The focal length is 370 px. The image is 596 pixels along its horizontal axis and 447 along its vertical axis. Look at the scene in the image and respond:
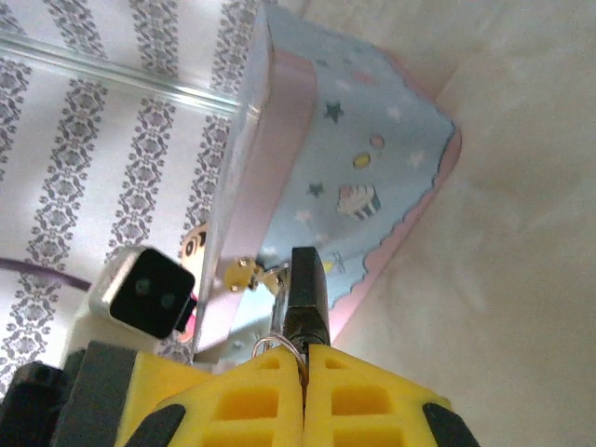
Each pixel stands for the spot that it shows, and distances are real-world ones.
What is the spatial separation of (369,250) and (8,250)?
0.757 m

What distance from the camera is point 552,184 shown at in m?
0.097

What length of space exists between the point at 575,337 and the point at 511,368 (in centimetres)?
2.0

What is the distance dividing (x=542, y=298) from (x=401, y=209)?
0.211ft

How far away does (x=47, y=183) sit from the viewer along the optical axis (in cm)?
69.4

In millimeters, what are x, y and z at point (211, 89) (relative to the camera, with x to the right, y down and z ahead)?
(-181, -288, 765)

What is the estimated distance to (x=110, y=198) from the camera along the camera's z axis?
72.6cm

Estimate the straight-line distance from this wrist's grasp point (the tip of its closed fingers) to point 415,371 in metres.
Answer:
0.064

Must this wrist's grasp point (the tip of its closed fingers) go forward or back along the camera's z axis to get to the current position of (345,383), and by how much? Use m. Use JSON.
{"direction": "back", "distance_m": 0.022}

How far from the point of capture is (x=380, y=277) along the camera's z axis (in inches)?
6.84

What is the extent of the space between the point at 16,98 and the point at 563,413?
0.896 meters

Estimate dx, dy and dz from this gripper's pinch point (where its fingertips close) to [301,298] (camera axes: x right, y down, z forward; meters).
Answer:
(0.000, -0.015, 0.011)

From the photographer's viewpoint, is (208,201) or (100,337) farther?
(208,201)

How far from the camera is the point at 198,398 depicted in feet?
0.218

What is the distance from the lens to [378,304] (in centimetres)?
17.1

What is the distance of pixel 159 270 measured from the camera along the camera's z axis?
205 millimetres

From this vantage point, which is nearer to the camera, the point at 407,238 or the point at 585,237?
the point at 585,237

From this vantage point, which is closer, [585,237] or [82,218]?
[585,237]

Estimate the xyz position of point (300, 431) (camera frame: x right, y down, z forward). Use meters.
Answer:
(0.000, 0.032, 0.058)

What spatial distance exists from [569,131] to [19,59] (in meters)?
0.891

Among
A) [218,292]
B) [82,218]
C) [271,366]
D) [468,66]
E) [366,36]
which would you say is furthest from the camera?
[82,218]

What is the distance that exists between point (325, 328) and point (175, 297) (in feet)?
0.455

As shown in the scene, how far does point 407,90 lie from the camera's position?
5.97 inches

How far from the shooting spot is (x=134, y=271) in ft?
0.636

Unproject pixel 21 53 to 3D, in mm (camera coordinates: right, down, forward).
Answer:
(-516, -325, 677)

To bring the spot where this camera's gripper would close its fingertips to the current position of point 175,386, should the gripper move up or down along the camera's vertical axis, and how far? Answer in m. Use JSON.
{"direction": "down", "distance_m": 0.019}

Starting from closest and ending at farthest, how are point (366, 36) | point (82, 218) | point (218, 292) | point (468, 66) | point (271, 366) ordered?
point (271, 366) → point (468, 66) → point (218, 292) → point (366, 36) → point (82, 218)
